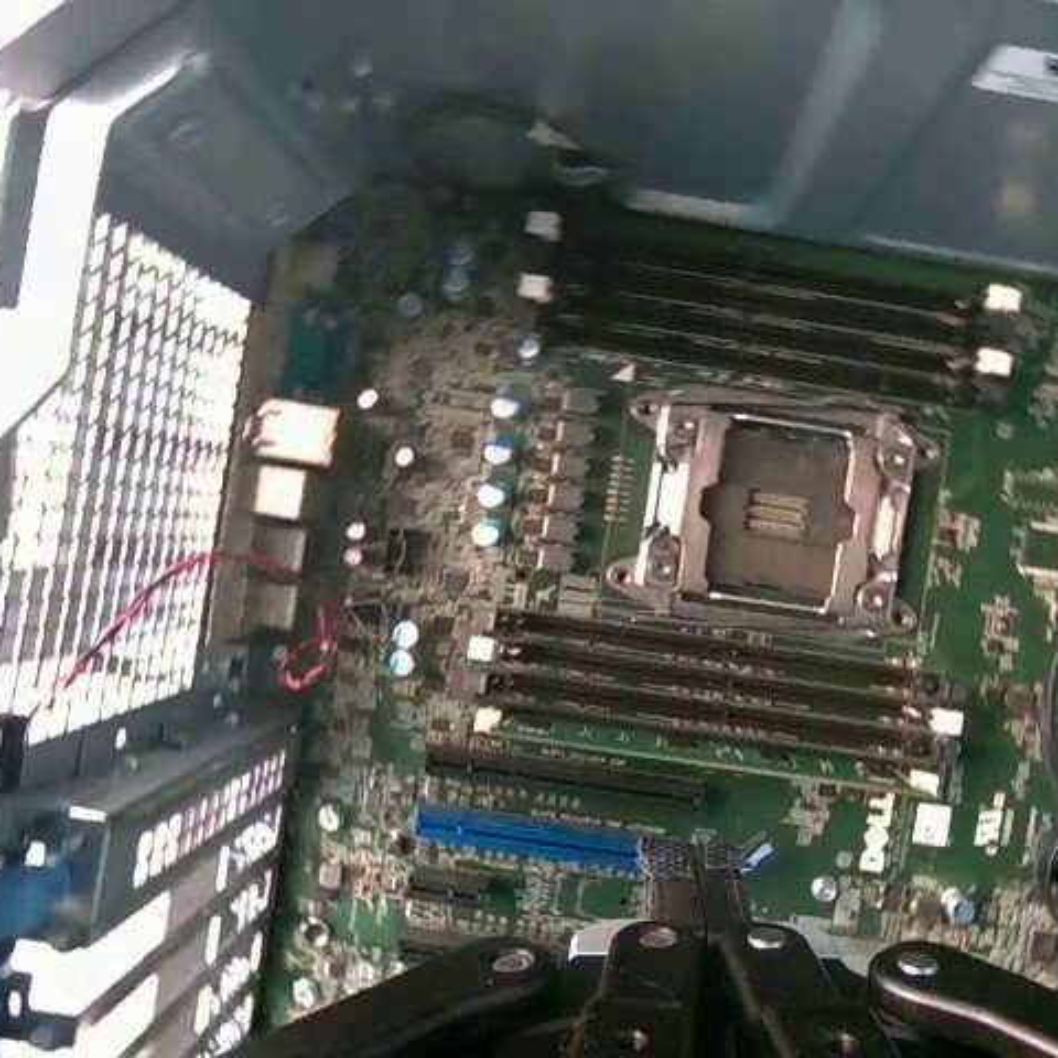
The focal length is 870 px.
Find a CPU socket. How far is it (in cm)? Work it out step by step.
Location: (779, 494)
Edges: (648, 493), (903, 526)
Size in pixels = sqrt((903 - 648)**2 + (526 - 493)**2) = 257 px
True size ~ 8.5 cm
Depth = focal length * true size / size in pixels = 870 * 8.5 / 257 = 28.8 cm
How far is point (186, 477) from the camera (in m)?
0.229
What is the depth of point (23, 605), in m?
0.172
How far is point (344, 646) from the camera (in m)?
0.287
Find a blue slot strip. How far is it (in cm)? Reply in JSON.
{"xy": [486, 832], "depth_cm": 27.9}
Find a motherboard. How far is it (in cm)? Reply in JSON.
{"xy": [715, 530], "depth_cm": 28.7}
